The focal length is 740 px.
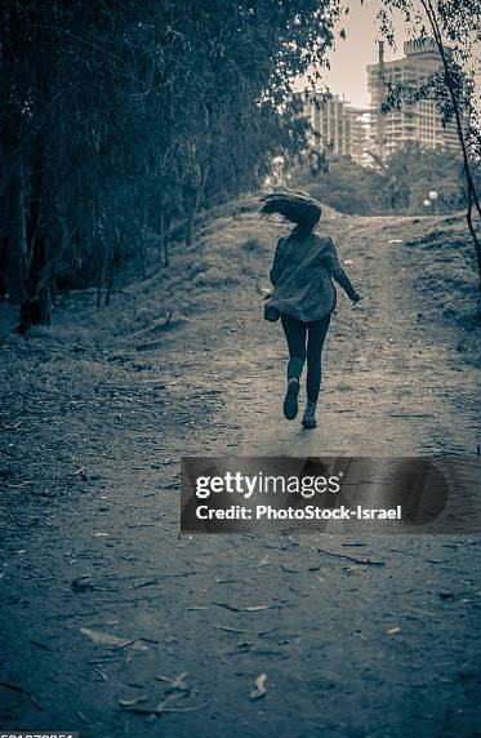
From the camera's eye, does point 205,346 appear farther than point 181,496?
Yes

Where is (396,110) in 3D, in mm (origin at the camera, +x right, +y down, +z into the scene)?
(3253, -5390, 15333)

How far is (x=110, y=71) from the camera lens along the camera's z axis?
10542mm

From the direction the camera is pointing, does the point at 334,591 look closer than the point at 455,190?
Yes

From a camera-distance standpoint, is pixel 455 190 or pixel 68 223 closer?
pixel 68 223

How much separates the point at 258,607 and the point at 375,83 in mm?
16491

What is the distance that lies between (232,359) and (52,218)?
5.21 metres

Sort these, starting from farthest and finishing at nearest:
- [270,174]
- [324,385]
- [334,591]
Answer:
[270,174] → [324,385] → [334,591]

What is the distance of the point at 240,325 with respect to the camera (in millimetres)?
15487

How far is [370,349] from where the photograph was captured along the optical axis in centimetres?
1281

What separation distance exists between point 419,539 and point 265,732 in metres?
2.00

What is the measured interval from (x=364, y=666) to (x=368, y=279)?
15798mm

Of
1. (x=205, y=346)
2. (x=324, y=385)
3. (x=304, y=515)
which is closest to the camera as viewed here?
(x=304, y=515)

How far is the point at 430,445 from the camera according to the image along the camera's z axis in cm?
631

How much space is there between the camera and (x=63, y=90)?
11.2 meters

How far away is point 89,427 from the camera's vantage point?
7.34m

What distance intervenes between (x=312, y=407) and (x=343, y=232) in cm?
1755

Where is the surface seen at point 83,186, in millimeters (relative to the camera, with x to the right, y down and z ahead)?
(-3106, -3603, 14589)

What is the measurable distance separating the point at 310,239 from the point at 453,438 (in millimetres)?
2227

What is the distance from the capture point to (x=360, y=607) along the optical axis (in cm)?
335

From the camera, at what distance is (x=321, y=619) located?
3227 mm

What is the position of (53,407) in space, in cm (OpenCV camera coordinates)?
(-208, 42, 825)

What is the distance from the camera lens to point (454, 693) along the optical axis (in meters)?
2.61
